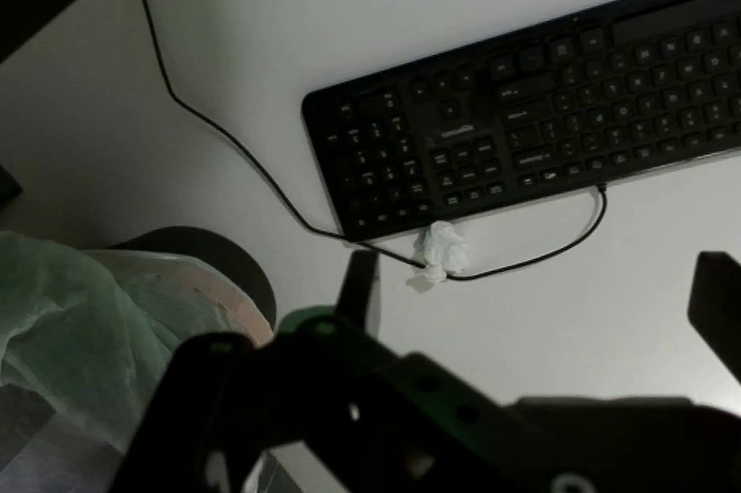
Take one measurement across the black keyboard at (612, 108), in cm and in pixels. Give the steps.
Actual span ≈ 13.4 cm
Opposite edges: (587, 9), (630, 174)
Span in pixels = sqrt((630 - 587)^2 + (174 - 9)^2) = 171 px
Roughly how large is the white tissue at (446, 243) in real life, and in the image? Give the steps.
Actual span ≈ 5.0 cm
Opposite edges: (444, 280), (448, 223)
Span in pixels = sqrt((448 - 444)^2 + (280 - 223)^2) = 57 px
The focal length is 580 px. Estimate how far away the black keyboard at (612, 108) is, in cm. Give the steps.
Depth = focal length * actual span / span in pixels = 580 * 13.4 / 171 = 45.5 cm
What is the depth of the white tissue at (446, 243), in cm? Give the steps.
Depth = focal length * actual span / span in pixels = 580 * 5.0 / 57 = 50.9 cm
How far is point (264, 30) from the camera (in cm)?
47.5
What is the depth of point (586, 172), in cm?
47.6
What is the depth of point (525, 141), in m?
0.47
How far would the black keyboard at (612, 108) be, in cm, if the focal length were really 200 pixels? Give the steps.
Depth = focal length * actual span / span in pixels = 200 * 13.4 / 171 = 15.7 cm
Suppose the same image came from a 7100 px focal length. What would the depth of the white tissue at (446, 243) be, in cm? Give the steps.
Depth = focal length * actual span / span in pixels = 7100 * 5.0 / 57 = 622.8 cm
